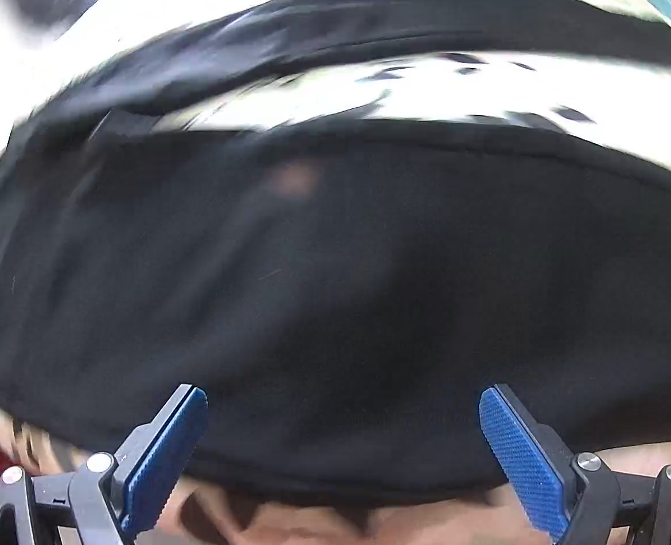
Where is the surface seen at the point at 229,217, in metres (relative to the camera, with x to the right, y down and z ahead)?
(-0.050, -0.026, 0.160)

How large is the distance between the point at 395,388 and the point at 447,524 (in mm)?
64

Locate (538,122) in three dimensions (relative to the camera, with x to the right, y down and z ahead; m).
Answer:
(0.115, -0.087, 0.163)

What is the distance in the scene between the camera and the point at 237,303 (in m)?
0.138

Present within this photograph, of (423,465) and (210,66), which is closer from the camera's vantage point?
(423,465)

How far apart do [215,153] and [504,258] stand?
0.515 feet

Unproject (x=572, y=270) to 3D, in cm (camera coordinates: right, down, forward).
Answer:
(9.4, -0.2, 11.8)

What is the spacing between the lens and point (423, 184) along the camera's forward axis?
0.148 meters

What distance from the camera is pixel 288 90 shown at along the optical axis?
0.211 metres

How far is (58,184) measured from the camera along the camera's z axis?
20.5 centimetres

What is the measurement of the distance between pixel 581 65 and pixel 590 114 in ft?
0.250

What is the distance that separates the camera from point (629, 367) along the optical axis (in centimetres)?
9.7

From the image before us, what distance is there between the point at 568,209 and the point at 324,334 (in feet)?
0.390

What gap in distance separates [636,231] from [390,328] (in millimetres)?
127

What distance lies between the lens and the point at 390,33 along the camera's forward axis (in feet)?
0.772

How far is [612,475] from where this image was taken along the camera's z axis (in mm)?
52

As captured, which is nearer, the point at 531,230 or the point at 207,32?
the point at 531,230

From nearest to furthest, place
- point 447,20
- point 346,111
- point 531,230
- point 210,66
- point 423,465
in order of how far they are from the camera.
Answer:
point 423,465 < point 531,230 < point 346,111 < point 447,20 < point 210,66

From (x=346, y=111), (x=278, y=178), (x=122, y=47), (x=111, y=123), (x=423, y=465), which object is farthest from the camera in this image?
(x=122, y=47)

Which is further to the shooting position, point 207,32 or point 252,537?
point 207,32

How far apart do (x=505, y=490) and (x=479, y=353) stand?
0.058m

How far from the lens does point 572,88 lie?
0.176 meters

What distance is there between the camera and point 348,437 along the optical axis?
110 mm
